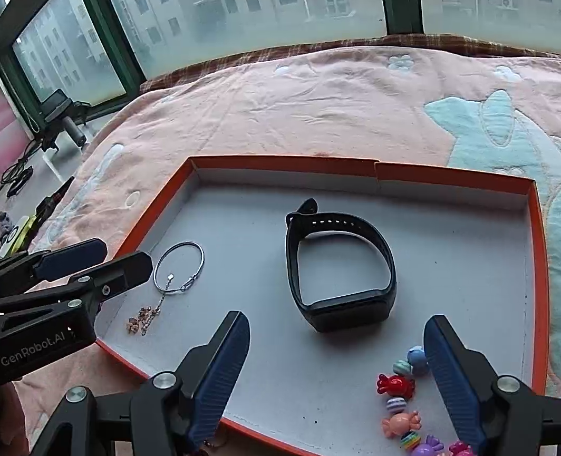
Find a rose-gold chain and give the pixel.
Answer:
(144, 317)

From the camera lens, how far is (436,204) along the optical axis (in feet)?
0.699

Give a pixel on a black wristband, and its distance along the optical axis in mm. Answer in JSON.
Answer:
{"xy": [338, 267], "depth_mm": 209}

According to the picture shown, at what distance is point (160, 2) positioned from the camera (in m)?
0.512

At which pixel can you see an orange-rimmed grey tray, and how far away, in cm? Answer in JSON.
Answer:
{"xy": [539, 265], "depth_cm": 13.8}

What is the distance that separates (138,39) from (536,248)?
792mm

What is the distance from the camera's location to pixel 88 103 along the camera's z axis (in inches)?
32.12

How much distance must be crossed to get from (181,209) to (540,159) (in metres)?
0.336

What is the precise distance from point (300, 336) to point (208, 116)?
0.349 m

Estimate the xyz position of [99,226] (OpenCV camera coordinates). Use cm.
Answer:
(-22.0, -0.2, 34.7)

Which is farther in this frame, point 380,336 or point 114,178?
point 114,178

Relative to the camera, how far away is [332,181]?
0.251 metres

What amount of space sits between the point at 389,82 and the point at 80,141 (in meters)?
0.685

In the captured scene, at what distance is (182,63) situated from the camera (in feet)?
2.043

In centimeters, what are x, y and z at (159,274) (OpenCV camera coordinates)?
(-10.3, 3.8, 25.8)

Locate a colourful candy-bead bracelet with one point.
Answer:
(400, 425)

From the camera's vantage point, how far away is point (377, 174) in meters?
0.226

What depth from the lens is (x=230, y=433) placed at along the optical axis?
158 millimetres

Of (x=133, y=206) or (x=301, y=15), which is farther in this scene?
(x=301, y=15)

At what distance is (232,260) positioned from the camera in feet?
0.795

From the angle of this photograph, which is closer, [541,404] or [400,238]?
[541,404]

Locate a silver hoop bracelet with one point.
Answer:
(179, 267)
